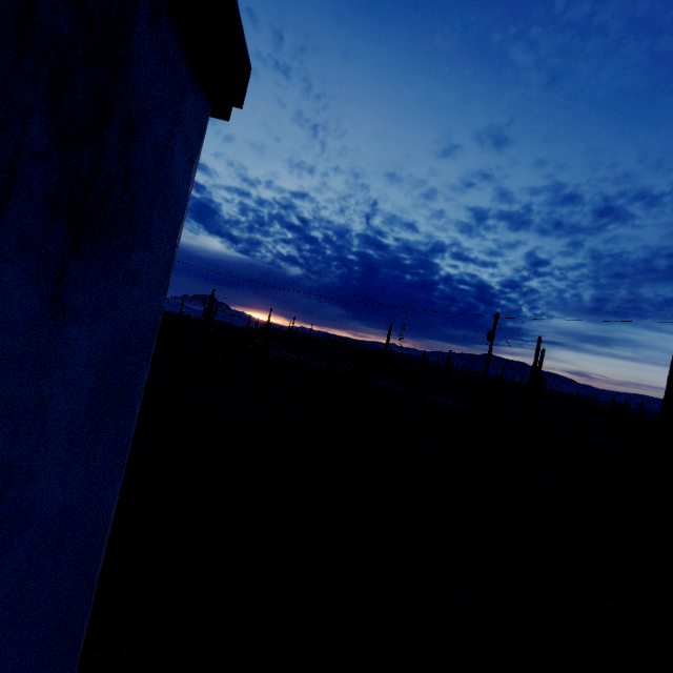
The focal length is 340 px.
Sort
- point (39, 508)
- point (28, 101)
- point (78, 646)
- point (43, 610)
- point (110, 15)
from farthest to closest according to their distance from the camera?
1. point (78, 646)
2. point (43, 610)
3. point (39, 508)
4. point (110, 15)
5. point (28, 101)

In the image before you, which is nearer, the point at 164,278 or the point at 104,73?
the point at 104,73

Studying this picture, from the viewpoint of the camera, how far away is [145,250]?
107cm

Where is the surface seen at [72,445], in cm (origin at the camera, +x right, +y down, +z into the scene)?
(-72, 30, 92)

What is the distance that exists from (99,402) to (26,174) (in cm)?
64

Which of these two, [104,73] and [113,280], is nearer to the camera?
[104,73]

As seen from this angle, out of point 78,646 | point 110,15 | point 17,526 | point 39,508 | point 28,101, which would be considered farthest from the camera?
point 78,646

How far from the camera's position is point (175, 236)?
1.25 meters

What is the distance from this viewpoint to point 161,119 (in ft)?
3.28

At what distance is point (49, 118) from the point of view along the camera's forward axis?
64cm

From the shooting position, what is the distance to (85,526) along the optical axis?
42.4 inches

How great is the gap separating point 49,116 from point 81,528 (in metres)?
1.13

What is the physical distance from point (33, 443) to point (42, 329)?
27cm

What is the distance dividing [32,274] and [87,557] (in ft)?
3.30

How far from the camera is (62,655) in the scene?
1.11 metres

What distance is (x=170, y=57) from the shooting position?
98 cm

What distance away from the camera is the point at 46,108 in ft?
2.07

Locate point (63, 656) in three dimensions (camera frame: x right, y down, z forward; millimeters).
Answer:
(-908, 1065, 1119)

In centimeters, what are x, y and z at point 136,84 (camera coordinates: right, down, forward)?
(-51, -64, 86)

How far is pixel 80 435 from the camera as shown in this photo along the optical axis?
95 cm

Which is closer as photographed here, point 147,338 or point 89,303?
point 89,303

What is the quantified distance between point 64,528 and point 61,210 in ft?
2.90

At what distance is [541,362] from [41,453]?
46.0m
